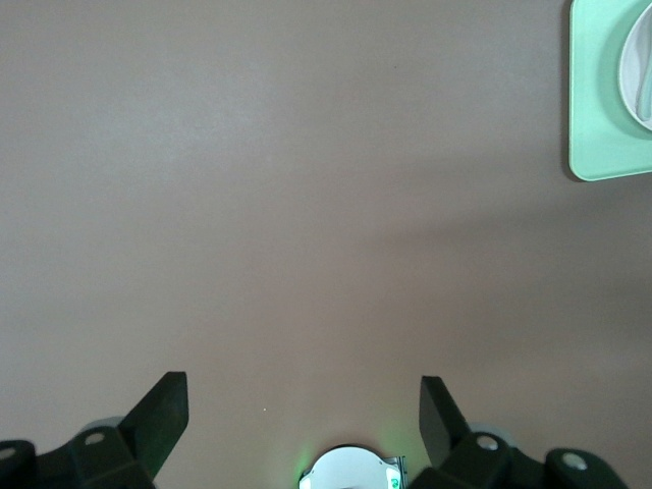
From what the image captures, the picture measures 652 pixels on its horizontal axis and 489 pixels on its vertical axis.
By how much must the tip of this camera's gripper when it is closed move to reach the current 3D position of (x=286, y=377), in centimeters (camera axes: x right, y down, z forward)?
(-6.3, 16.0, 51.8)

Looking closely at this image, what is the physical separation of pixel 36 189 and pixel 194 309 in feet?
0.979

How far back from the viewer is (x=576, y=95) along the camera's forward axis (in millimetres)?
561

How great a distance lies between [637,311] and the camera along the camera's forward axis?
0.649m

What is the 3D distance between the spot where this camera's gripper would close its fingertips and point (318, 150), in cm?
46.7

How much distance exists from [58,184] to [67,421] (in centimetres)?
42.7

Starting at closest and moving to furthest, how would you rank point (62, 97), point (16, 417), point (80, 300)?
point (62, 97), point (80, 300), point (16, 417)

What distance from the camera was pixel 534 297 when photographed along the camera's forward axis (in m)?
0.642

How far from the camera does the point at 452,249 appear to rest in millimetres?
622

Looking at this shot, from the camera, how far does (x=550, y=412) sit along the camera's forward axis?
27.58 inches

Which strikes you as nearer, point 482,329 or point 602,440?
point 482,329

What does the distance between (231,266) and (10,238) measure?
35.0 cm

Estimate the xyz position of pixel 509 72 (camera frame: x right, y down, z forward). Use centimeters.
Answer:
(25.6, -25.0, 55.5)

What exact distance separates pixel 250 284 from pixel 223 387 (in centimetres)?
20.0

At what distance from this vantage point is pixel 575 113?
568 millimetres

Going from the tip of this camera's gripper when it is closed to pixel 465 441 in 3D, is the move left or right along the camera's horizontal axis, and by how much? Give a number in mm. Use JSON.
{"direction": "right", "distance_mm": 49}

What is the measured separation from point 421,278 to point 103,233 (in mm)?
507

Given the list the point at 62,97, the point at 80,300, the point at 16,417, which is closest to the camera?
the point at 62,97

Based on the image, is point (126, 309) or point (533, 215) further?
point (126, 309)

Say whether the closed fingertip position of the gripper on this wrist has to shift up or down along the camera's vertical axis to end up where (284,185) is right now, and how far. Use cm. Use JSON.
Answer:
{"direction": "up", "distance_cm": 15.7}

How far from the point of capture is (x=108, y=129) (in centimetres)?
57.4

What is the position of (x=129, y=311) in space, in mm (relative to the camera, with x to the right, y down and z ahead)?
(-330, 103, 649)

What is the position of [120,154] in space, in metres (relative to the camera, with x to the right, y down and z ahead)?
(-0.310, -0.141, 0.583)

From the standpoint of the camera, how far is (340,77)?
557mm

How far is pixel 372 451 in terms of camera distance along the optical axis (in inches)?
28.46

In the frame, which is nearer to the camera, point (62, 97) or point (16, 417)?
point (62, 97)

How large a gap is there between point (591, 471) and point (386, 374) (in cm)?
61.1
